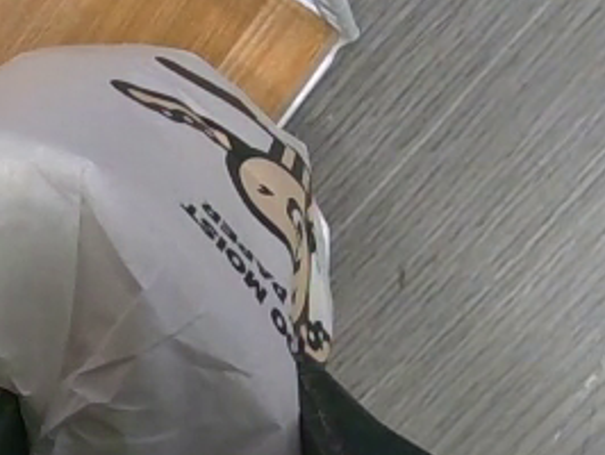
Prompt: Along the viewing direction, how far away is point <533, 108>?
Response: That's 23.5 centimetres.

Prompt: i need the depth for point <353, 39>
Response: 23.6 centimetres.

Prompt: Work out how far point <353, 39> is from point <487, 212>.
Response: That's roughly 5.6 centimetres.

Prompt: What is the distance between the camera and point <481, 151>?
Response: The camera is 23.6 centimetres from point <481, 151>.

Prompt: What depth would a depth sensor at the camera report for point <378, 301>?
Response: The depth is 23.6 centimetres.

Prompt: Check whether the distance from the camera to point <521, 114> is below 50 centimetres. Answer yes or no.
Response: Yes.

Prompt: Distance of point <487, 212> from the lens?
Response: That's 23.4 centimetres.

